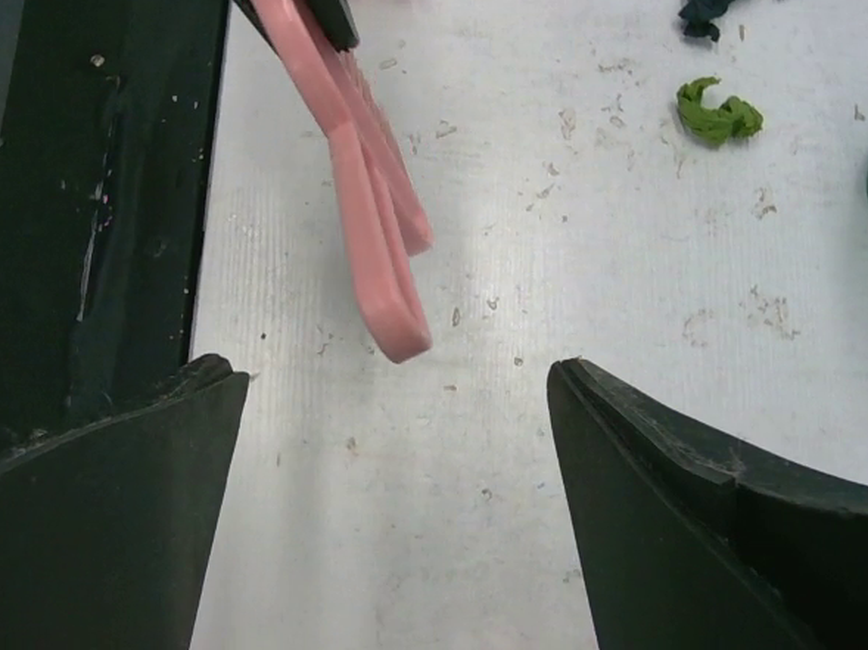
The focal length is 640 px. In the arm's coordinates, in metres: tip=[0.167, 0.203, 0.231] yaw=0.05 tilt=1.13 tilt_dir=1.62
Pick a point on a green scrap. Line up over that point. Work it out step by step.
Green scrap: at (724, 123)
Going straight down, the gripper lands at: (392, 373)
Error right in the image ≈ 0.200 m
Error up in the image ≈ 0.179 m
Image right, in the arm's axes = (cos(yaw), sin(yaw)) = (cos(0.05), sin(0.05)) = (0.999, 0.050)
Image up, in the arm's axes = (-sin(yaw), cos(yaw)) = (-0.050, 0.999)
Move = error right × image right + error up × image up = 0.200 × (0.999, 0.050) + 0.179 × (-0.050, 0.999) = (0.191, 0.189) m
Goal = tip + move = (0.167, 0.203) + (0.191, 0.189) = (0.358, 0.392) m
Distance to move = √(0.191² + 0.189²) = 0.269 m
Lined up before moving (within 0.02 m)? 0.269 ≥ 0.02, so no
